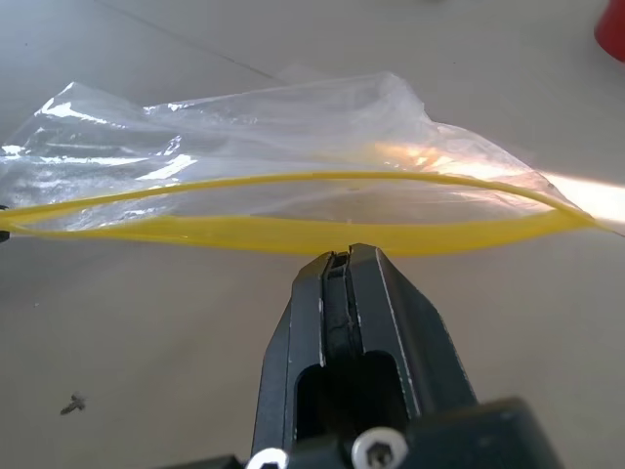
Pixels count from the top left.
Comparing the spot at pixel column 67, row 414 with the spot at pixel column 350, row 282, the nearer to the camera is the spot at pixel column 350, row 282.
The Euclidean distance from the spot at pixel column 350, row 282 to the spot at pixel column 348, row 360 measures 1.6 cm.
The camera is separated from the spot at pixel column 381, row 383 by 6.1 cm.
